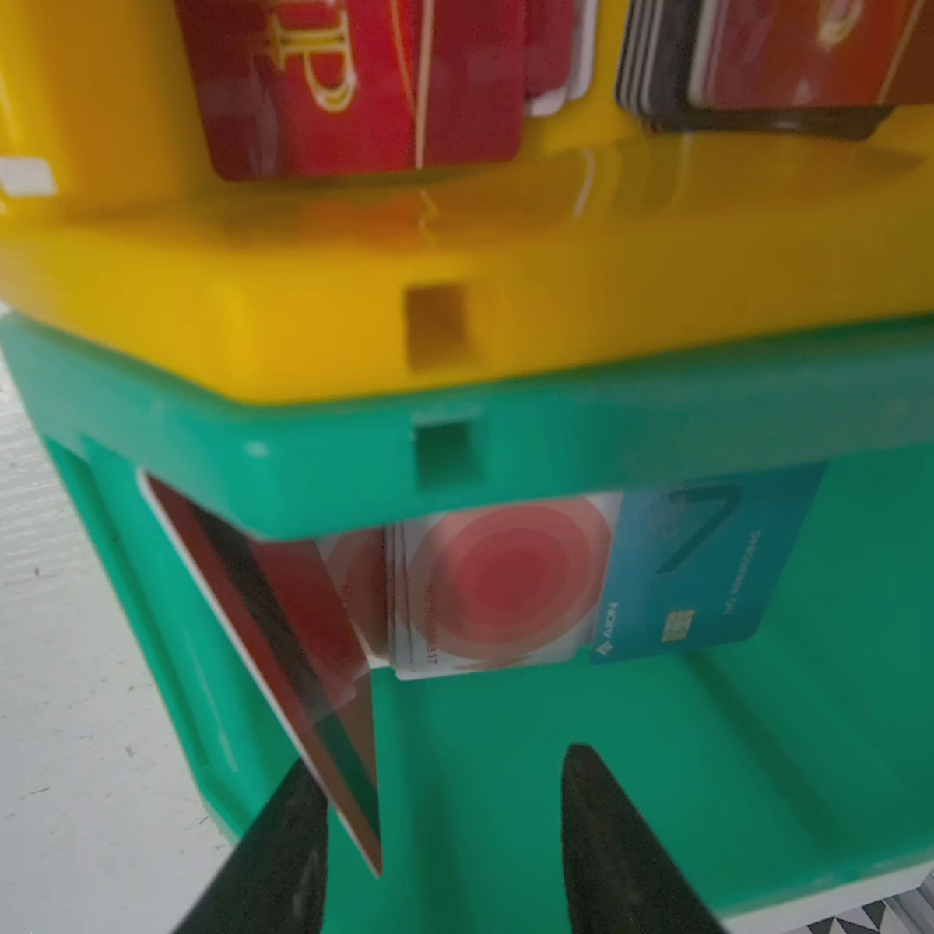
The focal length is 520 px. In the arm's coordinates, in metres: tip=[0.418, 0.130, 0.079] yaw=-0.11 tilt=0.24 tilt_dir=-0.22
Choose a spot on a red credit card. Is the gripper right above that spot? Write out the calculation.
Red credit card: at (781, 53)
Spot straight below the gripper: (358, 601)
Error right in the image ≈ 0.074 m
Error up in the image ≈ 0.108 m
Image right, in the arm's axes = (cos(yaw), sin(yaw)) = (cos(-0.11), sin(-0.11)) = (0.994, -0.110)
Image up, in the arm's axes = (-sin(yaw), cos(yaw)) = (0.110, 0.994)
Move = error right × image right + error up × image up = 0.074 × (0.994, -0.110) + 0.108 × (0.110, 0.994) = (0.085, 0.099) m
Target = tip + move = (0.418, 0.130) + (0.085, 0.099) = (0.503, 0.229) m
Distance to move = √(0.085² + 0.099²) = 0.130 m
Lined up (within 0.02 m)? 0.130 ≥ 0.02, so no
